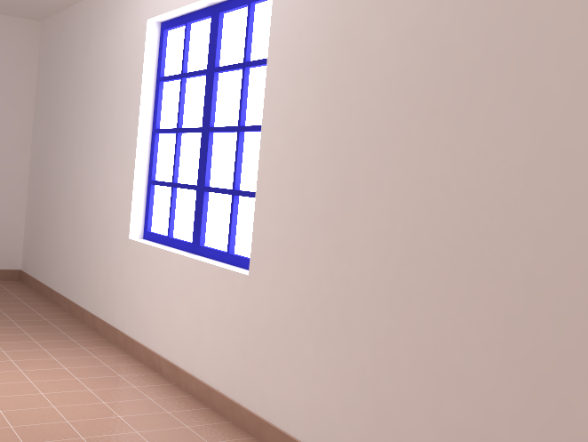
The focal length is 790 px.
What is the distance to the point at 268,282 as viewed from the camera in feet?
11.9

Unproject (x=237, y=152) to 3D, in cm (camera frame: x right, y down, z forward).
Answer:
(-29, -36, 418)

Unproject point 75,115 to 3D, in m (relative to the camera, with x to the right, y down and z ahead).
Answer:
(-1.77, -0.86, 6.55)

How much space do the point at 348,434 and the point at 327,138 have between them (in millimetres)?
1179

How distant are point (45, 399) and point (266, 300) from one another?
1257 mm

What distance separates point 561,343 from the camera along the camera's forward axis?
2.15m

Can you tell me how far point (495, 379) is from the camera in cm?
236

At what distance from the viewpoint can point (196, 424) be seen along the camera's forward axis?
12.3 ft

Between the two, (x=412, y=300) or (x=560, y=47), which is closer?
(x=560, y=47)

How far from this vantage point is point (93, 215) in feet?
19.5

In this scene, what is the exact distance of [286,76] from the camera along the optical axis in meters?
3.57

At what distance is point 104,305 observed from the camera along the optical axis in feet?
18.5

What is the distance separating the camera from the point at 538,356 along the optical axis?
2221 mm

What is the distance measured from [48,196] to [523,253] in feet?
18.4

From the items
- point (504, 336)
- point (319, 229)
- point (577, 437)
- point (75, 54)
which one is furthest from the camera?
point (75, 54)

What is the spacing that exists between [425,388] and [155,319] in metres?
2.48

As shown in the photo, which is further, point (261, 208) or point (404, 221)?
point (261, 208)

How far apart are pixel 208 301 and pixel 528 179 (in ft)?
7.41

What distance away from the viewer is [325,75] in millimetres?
3285

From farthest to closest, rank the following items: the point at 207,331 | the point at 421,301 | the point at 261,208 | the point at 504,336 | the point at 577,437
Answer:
the point at 207,331 → the point at 261,208 → the point at 421,301 → the point at 504,336 → the point at 577,437

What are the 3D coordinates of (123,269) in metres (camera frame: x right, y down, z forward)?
(-1.12, 0.32, 5.32)

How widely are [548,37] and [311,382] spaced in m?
1.71

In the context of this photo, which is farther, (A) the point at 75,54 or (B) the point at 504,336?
(A) the point at 75,54
